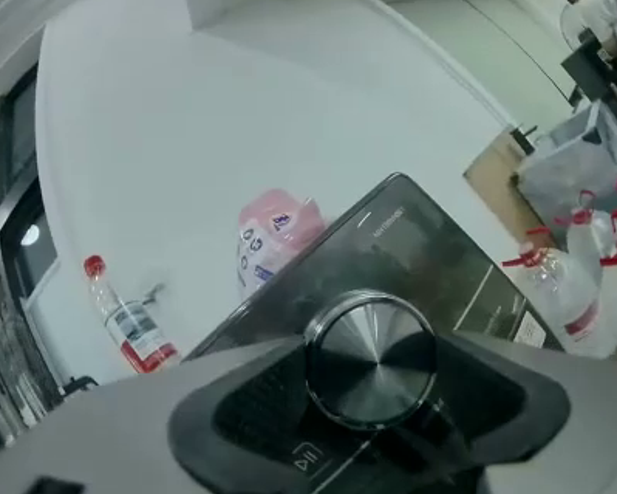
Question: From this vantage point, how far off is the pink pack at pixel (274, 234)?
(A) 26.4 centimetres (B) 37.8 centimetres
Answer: B

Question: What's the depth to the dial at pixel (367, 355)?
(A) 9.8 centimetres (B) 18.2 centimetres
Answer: A

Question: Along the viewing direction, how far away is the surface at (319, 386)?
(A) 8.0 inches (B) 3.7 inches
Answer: B

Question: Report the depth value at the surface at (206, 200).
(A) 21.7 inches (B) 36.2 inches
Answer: B

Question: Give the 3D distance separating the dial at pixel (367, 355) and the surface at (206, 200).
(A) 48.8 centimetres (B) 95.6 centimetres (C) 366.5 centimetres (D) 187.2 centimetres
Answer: B

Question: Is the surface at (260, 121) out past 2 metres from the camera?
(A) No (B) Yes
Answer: A

